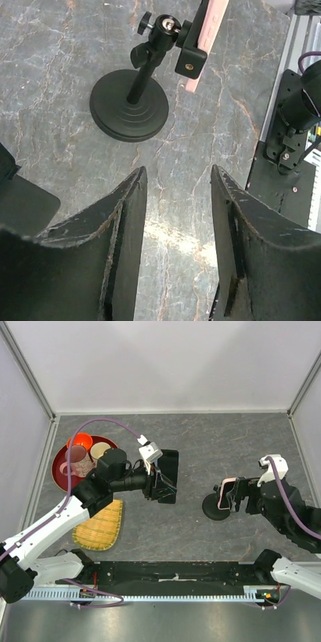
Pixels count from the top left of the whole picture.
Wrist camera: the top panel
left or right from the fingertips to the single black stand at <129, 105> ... Left
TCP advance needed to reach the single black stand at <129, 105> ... 22.1 centimeters
